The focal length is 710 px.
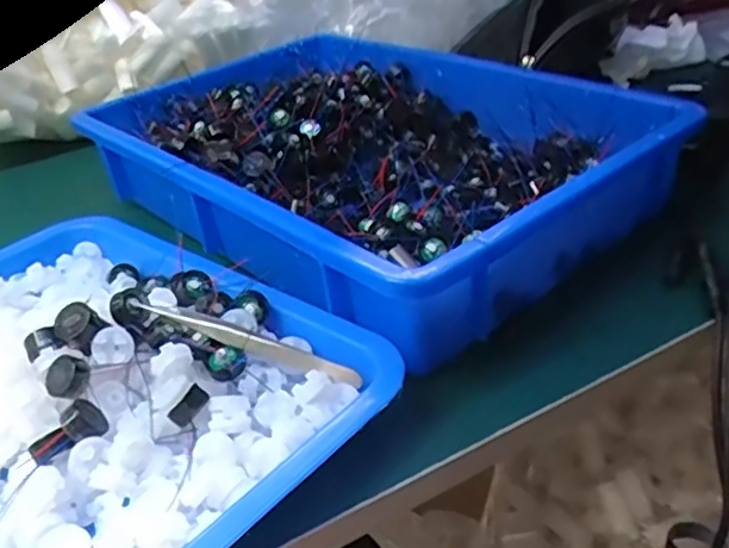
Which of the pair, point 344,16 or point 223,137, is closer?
point 223,137

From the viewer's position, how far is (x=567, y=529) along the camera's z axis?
0.607 metres

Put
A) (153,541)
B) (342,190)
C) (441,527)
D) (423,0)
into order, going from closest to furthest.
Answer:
1. (153,541)
2. (342,190)
3. (441,527)
4. (423,0)

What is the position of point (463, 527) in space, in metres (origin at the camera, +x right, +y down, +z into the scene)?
(0.093, 0.237, 0.668)

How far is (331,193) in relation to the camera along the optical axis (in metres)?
0.527

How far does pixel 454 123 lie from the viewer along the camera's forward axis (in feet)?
1.932

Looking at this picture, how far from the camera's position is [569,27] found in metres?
0.612

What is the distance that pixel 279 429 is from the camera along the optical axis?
34.1 centimetres

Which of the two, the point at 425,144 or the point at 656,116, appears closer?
the point at 656,116

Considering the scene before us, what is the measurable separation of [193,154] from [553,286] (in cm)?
27.4

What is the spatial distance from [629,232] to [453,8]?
1.331 feet

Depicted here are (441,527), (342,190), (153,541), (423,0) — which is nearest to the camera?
(153,541)

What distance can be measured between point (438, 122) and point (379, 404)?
320mm

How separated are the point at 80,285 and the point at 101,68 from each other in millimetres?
317

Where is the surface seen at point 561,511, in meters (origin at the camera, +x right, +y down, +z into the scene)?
(0.170, 0.205, 0.615)

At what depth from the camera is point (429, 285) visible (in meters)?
0.342

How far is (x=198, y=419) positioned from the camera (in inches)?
13.71

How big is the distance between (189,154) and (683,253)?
34.2 cm

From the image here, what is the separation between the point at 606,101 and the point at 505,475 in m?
0.362

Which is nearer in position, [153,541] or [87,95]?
[153,541]

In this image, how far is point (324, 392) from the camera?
1.170 feet

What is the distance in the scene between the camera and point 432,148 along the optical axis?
575 millimetres

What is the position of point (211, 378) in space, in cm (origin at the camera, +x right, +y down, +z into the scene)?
(-8.1, 5.5, 37.8)
